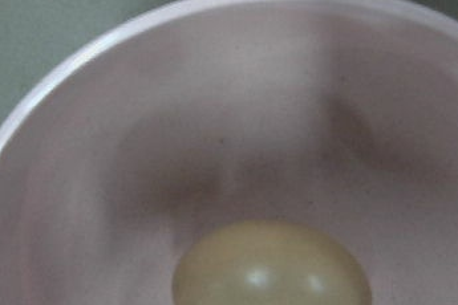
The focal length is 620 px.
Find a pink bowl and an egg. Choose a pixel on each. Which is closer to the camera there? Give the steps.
Pink bowl: at (345, 110), depth ≈ 18.5 cm
Egg: at (268, 292), depth ≈ 16.4 cm
Comparison: 16.4 < 18.5
Answer: egg
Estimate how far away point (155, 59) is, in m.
0.148
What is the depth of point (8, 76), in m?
0.193
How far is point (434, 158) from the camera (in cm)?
17.5
